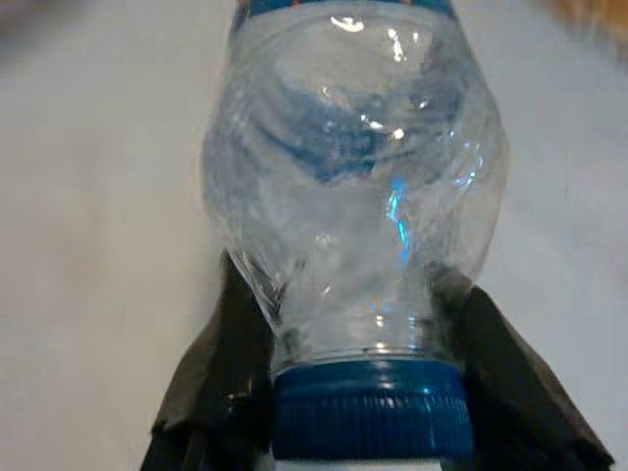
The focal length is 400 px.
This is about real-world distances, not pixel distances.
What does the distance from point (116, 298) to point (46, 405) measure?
4.9 centimetres

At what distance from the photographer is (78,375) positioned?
0.518 feet

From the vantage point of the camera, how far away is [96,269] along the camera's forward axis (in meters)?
0.190

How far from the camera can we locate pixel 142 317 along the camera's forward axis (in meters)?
0.179

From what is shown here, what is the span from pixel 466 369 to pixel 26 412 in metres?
0.161

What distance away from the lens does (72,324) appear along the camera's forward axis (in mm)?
170

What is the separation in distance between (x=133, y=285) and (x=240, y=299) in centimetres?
14.0

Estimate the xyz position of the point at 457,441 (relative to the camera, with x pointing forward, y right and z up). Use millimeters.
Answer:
(58, 20, -30)

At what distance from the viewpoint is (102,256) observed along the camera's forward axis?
7.70 inches

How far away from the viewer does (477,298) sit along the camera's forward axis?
7.5 cm

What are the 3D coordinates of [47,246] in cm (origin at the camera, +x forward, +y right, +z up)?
(19.2, -13.1, -0.4)

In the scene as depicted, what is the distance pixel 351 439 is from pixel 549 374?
0.034 meters

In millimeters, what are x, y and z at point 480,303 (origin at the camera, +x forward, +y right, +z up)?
(74, 30, -12)

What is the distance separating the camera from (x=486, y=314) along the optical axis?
0.071 m

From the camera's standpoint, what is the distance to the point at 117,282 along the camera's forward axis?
0.188m

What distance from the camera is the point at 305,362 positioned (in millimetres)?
64

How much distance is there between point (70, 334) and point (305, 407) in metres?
0.150

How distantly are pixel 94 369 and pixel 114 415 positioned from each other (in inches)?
0.84
